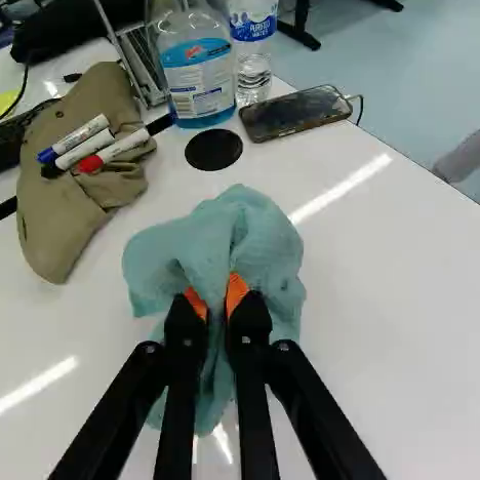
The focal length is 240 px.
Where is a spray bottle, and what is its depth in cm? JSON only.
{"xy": [197, 71], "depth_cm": 32.7}
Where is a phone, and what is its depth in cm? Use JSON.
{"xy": [296, 111], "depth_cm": 38.0}
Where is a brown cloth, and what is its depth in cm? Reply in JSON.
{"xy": [77, 193], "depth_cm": 33.6}
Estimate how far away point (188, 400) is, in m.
0.098
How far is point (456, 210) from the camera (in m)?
0.284
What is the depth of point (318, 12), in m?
2.085
